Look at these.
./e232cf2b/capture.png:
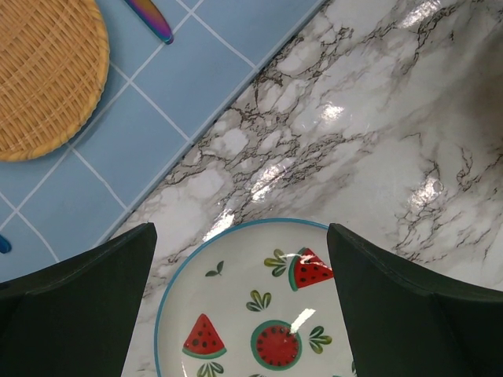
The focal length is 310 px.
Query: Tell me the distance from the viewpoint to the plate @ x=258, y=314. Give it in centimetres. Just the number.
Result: 25.1
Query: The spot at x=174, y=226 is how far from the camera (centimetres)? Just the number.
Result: 27.5
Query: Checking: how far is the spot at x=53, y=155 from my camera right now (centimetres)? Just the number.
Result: 28.4
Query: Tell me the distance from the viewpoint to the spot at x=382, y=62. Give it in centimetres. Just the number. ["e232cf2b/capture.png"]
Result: 25.5
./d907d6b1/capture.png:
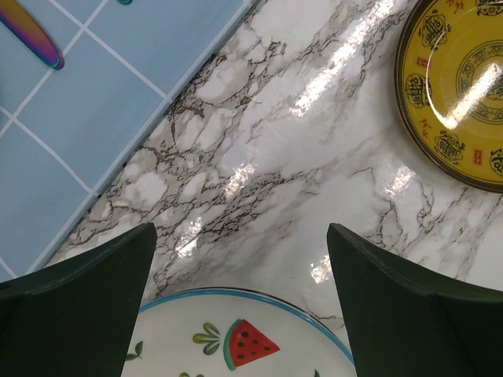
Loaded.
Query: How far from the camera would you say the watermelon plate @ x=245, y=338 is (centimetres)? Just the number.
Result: 20.1
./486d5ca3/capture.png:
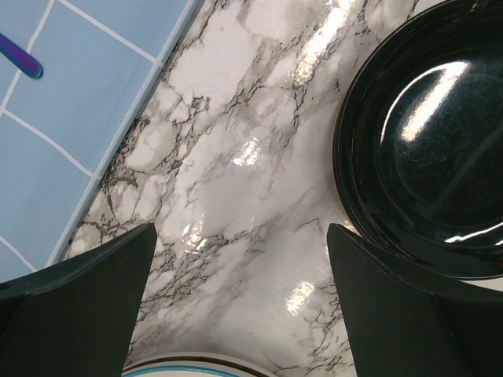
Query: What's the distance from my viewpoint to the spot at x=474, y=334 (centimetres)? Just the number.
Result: 5.3
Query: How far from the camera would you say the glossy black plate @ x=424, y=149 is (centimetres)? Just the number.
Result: 17.8
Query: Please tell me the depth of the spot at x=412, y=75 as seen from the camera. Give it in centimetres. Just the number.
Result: 17.0
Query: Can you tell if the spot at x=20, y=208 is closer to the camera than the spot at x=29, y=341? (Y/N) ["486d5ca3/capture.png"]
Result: N.
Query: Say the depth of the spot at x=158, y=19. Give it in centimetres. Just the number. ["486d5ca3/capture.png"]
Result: 18.5
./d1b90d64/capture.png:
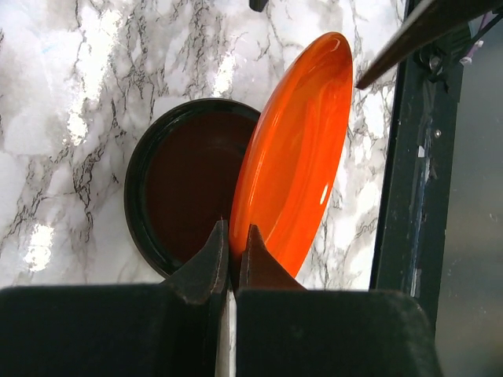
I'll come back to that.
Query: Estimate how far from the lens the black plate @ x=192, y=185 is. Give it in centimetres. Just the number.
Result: 24.0
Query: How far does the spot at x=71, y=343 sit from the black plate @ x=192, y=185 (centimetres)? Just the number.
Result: 21.3
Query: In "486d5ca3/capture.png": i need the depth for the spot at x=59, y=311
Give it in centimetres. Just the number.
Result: 7.7
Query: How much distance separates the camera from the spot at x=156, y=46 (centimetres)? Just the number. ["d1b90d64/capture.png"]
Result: 24.5
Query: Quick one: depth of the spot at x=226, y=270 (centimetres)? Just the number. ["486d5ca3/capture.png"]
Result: 20.9
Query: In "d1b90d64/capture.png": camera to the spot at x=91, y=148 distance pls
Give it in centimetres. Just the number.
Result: 21.8
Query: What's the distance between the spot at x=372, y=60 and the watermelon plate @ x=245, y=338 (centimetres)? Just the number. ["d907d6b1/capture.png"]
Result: 20.6
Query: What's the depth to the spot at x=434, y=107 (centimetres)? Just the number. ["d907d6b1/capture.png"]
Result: 20.4
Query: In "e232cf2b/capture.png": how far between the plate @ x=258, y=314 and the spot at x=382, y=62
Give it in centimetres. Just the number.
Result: 23.2
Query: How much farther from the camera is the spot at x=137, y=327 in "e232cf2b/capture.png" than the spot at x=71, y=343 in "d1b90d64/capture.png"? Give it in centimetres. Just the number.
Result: 24.9
